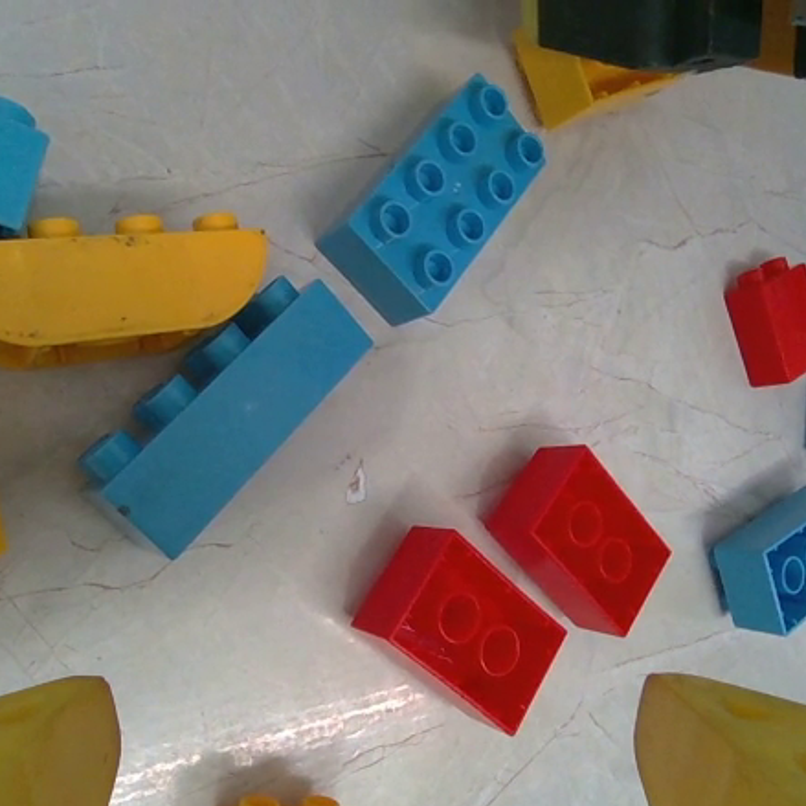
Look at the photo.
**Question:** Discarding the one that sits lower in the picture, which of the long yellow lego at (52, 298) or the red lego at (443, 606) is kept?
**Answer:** The long yellow lego.

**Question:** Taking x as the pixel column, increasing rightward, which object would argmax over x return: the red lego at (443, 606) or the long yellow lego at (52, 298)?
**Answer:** The red lego.

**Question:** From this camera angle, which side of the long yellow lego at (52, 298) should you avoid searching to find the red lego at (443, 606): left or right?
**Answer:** Left.

